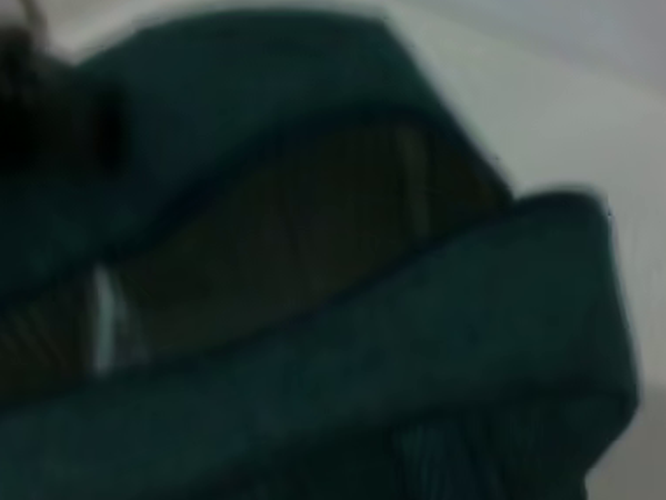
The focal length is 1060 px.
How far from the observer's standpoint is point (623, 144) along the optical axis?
51.5 cm

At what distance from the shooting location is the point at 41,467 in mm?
212

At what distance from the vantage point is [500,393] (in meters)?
0.214

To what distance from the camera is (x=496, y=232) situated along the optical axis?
0.799ft

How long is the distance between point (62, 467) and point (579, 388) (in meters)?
0.106

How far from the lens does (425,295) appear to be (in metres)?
0.233

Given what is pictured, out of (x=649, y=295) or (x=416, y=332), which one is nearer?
(x=416, y=332)

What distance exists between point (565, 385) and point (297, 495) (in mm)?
60

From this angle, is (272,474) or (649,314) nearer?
(272,474)

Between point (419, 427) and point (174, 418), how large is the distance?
51mm

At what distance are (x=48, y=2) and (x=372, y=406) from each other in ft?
4.129

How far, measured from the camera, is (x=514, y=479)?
22.5 cm

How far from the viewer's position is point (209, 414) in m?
0.217

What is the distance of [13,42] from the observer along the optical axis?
0.241 metres

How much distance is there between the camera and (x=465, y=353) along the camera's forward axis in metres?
0.220

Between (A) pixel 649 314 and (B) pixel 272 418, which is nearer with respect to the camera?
(B) pixel 272 418

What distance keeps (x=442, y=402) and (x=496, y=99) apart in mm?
381

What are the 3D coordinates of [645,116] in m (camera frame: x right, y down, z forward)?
(0.154, -0.065, 0.527)

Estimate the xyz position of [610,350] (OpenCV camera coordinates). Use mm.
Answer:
(60, 22, 228)

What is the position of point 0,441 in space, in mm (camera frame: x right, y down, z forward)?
(-68, 39, 218)
